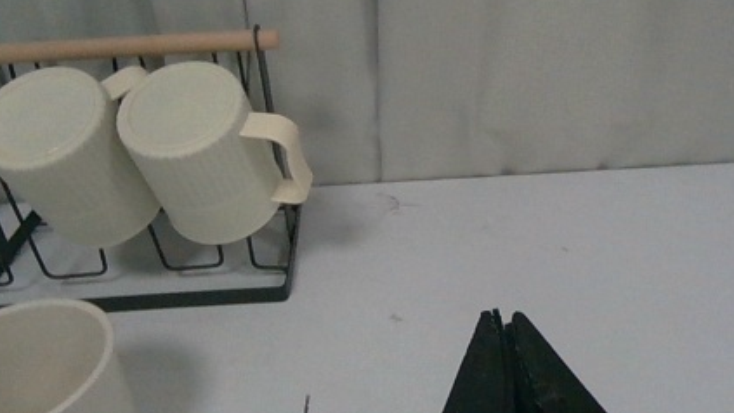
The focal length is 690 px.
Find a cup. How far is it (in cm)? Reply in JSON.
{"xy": [193, 134], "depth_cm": 38.3}
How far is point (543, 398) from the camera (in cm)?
7.8
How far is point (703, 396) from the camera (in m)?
0.40
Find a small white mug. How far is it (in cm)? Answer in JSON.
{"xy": [45, 134], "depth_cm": 37.7}
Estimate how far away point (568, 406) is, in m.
0.08
